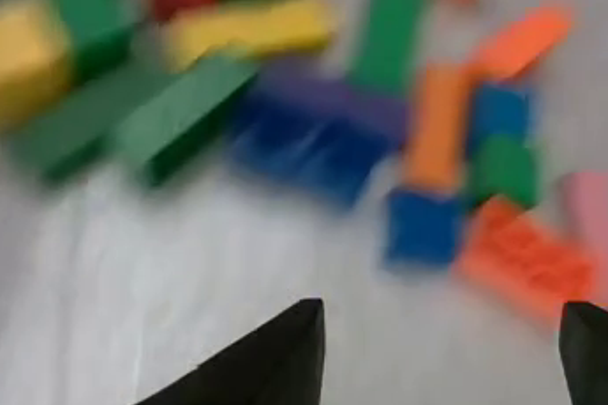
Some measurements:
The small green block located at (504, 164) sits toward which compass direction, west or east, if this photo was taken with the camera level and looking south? west
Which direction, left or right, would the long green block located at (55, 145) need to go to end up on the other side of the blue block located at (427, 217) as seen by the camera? right
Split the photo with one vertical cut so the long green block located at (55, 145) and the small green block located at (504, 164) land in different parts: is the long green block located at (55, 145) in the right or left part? left
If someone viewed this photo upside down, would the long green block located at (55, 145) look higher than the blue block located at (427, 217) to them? no
